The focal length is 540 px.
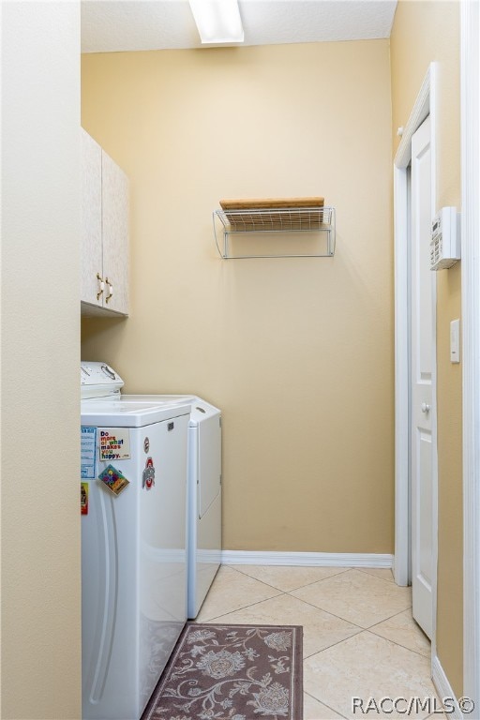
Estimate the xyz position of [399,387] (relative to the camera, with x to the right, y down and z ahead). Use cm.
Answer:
(80, 14, 268)

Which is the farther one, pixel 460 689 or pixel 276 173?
pixel 276 173

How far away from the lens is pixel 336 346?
2.93 metres

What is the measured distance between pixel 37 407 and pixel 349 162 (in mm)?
2436

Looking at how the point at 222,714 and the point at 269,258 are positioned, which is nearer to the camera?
the point at 222,714

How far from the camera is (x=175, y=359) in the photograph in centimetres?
300

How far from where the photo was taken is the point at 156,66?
3.02 metres

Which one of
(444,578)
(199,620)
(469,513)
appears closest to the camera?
(469,513)

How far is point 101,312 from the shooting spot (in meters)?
2.82

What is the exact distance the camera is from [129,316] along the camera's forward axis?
3025 millimetres

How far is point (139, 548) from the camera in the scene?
5.16 ft

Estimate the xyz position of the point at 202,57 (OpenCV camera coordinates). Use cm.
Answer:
(-21, -169, 300)

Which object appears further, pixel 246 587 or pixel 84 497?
pixel 246 587

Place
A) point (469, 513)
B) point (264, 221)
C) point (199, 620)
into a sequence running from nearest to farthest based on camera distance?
point (469, 513) → point (199, 620) → point (264, 221)

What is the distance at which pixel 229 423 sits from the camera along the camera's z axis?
2973 millimetres

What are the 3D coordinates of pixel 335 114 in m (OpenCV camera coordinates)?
(0.52, -1.35, 2.94)

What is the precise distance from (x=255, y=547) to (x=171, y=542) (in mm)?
1159

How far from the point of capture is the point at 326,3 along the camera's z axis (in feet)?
8.61

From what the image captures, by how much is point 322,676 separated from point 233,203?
206 centimetres

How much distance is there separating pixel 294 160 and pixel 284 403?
1341mm

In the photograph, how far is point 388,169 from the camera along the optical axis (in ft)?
9.52

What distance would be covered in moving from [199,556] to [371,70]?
265 centimetres

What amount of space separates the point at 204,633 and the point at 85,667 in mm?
659
